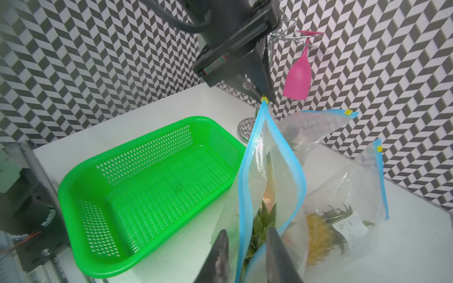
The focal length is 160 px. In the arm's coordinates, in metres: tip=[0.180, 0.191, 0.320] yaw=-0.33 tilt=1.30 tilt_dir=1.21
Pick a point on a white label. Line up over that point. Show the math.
White label: pixel (351, 227)
Spot straight below the gripper: (243, 238)
Gap right in the image ≈ 0.234 m
Gap up in the image ≈ 0.092 m
Image right, in the arm's axes = (cos(yaw), sin(yaw)) = (cos(-0.33), sin(-0.33)) = (0.946, -0.324)
Image up, in the arm's axes = (-sin(yaw), cos(yaw)) = (0.324, 0.946)
Move = gap right × image right + gap up × image up = 0.234 × (0.946, -0.324) + 0.092 × (0.324, 0.946) = (0.251, 0.011) m
Target = tip + move = (0.180, 0.191) + (0.251, 0.011) = (0.431, 0.202) m
Distance to move = √(0.251² + 0.011²) = 0.251 m
Lined up before the move (within 0.02 m)? 0.251 ≥ 0.02, so no
